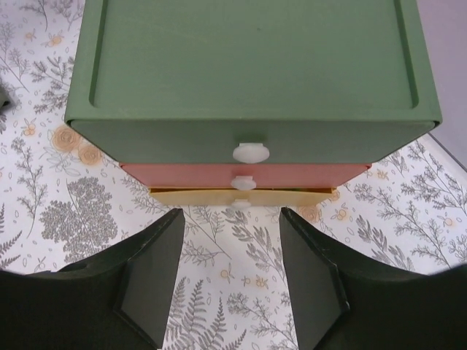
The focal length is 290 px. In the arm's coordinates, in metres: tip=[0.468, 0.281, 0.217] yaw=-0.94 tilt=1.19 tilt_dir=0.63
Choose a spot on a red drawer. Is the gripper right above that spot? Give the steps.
Red drawer: at (153, 175)
Spot straight below the gripper: (230, 246)
Offset right in the image ≈ -0.064 m
Offset up in the image ≈ 0.048 m
Image right, in the arm's axes = (cos(yaw), sin(yaw)) = (cos(-0.94), sin(-0.94)) = (0.590, -0.808)
Image up, in the arm's axes = (-sin(yaw), cos(yaw)) = (0.808, 0.590)
Move = offset right × image right + offset up × image up = -0.064 × (0.590, -0.808) + 0.048 × (0.808, 0.590) = (0.001, 0.080) m
Target = tip + move = (0.468, 0.281) + (0.001, 0.080) = (0.469, 0.361) m
Length of the move = √(0.001² + 0.080²) = 0.080 m
Lined up (within 0.02 m)? 0.080 ≥ 0.02, so no
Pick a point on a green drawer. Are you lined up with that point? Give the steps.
Green drawer: at (180, 80)
Spot straight below the gripper: (230, 246)
Offset right in the image ≈ -0.026 m
Offset up in the image ≈ 0.064 m
Image right, in the arm's axes = (cos(yaw), sin(yaw)) = (cos(-0.94), sin(-0.94)) = (0.590, -0.808)
Image up, in the arm's axes = (-sin(yaw), cos(yaw)) = (0.808, 0.590)
Move = offset right × image right + offset up × image up = -0.026 × (0.590, -0.808) + 0.064 × (0.808, 0.590) = (0.036, 0.059) m
Target = tip + move = (0.468, 0.281) + (0.036, 0.059) = (0.504, 0.340) m
Length of the move = √(0.036² + 0.059²) = 0.069 m
Lined up (within 0.02 m)? 0.069 ≥ 0.02, so no
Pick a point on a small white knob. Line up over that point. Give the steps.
Small white knob: at (250, 153)
Spot straight below the gripper: (230, 246)
Offset right in the image ≈ 0.011 m
Offset up in the image ≈ 0.037 m
Image right, in the arm's axes = (cos(yaw), sin(yaw)) = (cos(-0.94), sin(-0.94)) = (0.590, -0.808)
Image up, in the arm's axes = (-sin(yaw), cos(yaw)) = (0.808, 0.590)
Move = offset right × image right + offset up × image up = 0.011 × (0.590, -0.808) + 0.037 × (0.808, 0.590) = (0.036, 0.013) m
Target = tip + move = (0.468, 0.281) + (0.036, 0.013) = (0.504, 0.294) m
Length of the move = √(0.036² + 0.013²) = 0.038 m
Lined up before moving (within 0.02 m)? 0.038 ≥ 0.02, so no
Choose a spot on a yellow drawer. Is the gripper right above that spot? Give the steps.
Yellow drawer: at (271, 197)
Spot straight below the gripper: (230, 246)
Offset right in the image ≈ 0.043 m
Offset up in the image ≈ 0.047 m
Image right, in the arm's axes = (cos(yaw), sin(yaw)) = (cos(-0.94), sin(-0.94)) = (0.590, -0.808)
Image up, in the arm's axes = (-sin(yaw), cos(yaw)) = (0.808, 0.590)
Move = offset right × image right + offset up × image up = 0.043 × (0.590, -0.808) + 0.047 × (0.808, 0.590) = (0.063, -0.007) m
Target = tip + move = (0.468, 0.281) + (0.063, -0.007) = (0.531, 0.274) m
Length of the move = √(0.063² + (-0.007)²) = 0.063 m
Lined up (within 0.02 m)? 0.063 ≥ 0.02, so no
